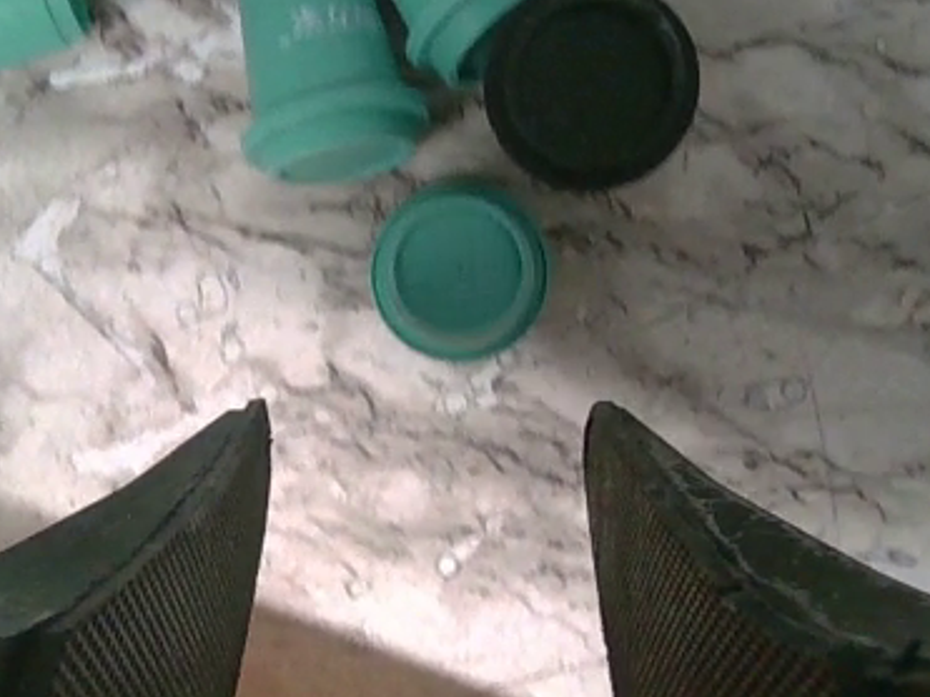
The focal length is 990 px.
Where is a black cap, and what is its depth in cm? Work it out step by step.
Location: (595, 61)
Edge pixels: (485, 83), (698, 83)
Span in the image = 698 - 485 = 213 px
True span ≈ 3.5 cm
Depth = focal length × true span / span in the image = 990 × 3.5 / 213 = 16.3 cm
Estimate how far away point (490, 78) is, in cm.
16.6
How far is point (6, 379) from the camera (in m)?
0.218
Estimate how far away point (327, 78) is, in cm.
17.6
